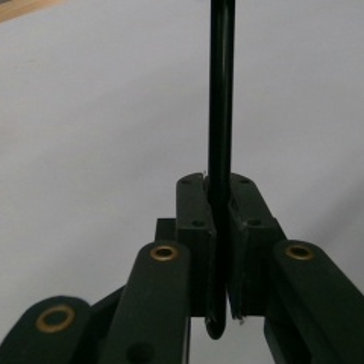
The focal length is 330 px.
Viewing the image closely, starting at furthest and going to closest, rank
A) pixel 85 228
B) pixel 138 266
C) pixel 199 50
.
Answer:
1. pixel 199 50
2. pixel 85 228
3. pixel 138 266

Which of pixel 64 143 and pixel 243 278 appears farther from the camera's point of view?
pixel 64 143

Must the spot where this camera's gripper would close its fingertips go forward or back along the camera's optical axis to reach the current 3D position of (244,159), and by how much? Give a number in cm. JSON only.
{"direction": "forward", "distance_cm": 11.9}

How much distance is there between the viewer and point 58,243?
0.196 metres

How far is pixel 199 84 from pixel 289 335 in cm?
24.5

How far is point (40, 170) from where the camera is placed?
0.230 m

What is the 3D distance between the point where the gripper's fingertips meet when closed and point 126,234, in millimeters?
98

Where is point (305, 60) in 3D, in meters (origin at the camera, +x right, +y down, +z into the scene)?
(0.114, -0.112, 0.302)

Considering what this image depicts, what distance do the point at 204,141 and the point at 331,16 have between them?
0.229m

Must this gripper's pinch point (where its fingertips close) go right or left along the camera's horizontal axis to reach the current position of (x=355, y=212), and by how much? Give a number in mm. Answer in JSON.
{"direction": "right", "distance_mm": 99}

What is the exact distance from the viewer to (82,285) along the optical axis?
180 millimetres

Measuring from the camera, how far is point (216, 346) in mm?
161

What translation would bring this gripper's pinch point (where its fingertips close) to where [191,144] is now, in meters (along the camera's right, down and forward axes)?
(-0.002, -0.034, 0.128)

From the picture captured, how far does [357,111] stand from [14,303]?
0.272 meters

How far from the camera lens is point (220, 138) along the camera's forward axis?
88 millimetres

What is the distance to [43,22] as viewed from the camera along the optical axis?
35.6 cm

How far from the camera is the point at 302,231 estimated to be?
0.198 metres

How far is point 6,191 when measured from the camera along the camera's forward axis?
0.219 m

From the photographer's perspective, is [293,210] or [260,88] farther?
[260,88]

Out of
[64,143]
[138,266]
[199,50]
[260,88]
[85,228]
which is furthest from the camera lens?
[199,50]

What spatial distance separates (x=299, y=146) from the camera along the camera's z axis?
239mm

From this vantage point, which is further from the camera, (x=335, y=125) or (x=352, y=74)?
(x=352, y=74)

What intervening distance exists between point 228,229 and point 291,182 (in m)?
0.142

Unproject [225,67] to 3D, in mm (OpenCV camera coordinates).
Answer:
(11, -29, 82)

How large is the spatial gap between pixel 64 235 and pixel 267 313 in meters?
0.150

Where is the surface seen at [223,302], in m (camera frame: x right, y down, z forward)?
(0.012, 0.034, 0.092)

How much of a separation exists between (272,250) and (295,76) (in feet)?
0.830
